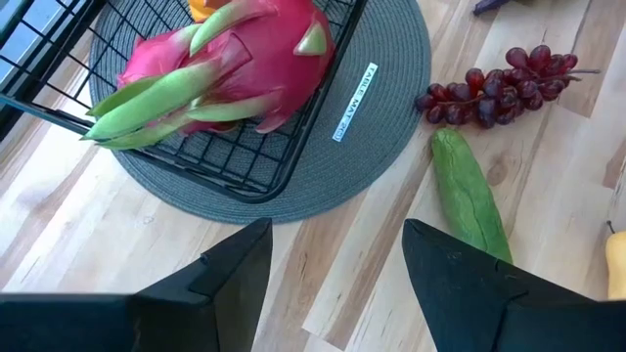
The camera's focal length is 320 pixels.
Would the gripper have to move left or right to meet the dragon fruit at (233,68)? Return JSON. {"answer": "left"}
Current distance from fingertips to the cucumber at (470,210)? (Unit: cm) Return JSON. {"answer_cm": 20.8}
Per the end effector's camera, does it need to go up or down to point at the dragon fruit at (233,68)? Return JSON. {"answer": "up"}
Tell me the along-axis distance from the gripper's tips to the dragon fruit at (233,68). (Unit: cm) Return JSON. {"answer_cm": 11.2}
